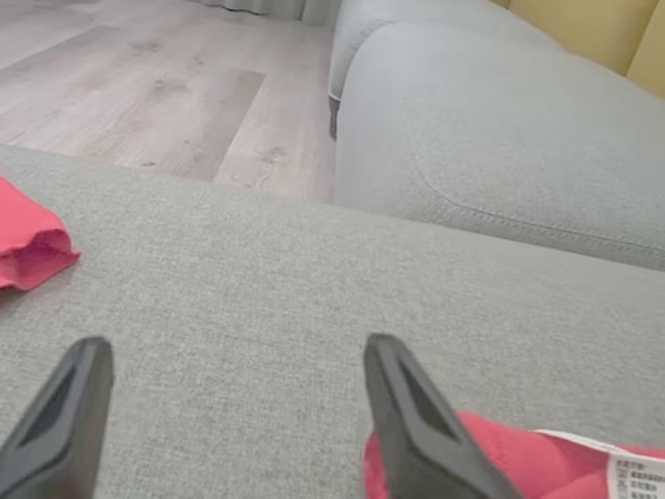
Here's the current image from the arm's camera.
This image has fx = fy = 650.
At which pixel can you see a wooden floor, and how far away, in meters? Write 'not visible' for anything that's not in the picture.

(23, 53), 1.97 metres

